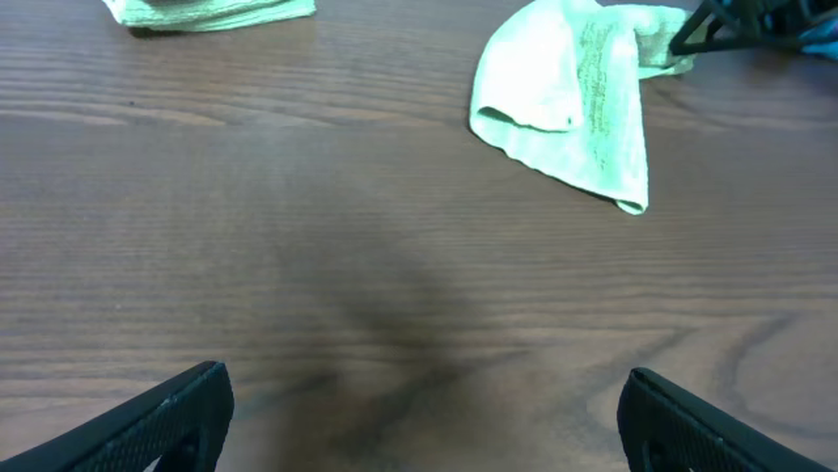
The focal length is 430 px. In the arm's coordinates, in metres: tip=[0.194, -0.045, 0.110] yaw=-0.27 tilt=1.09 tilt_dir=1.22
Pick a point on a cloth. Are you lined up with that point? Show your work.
Cloth: pixel (571, 53)
Spot straight below the gripper: (375, 465)
Offset right in the picture ≈ 0.134 m
Offset up in the picture ≈ 0.295 m
Picture right, in the arm's axes = (cos(yaw), sin(yaw)) = (cos(-0.27), sin(-0.27)) = (0.964, -0.267)
Picture up, in the arm's axes = (-sin(yaw), cos(yaw)) = (0.267, 0.964)
Move = offset right * picture right + offset up * picture up = 0.134 * (0.964, -0.267) + 0.295 * (0.267, 0.964) = (0.208, 0.249) m
Target = tip + move = (0.194, -0.045) + (0.208, 0.249) = (0.402, 0.204) m
Length of the move = sqrt(0.208^2 + 0.249^2) = 0.324 m
Lined up (within 0.02 m)? 0.324 >= 0.02, so no
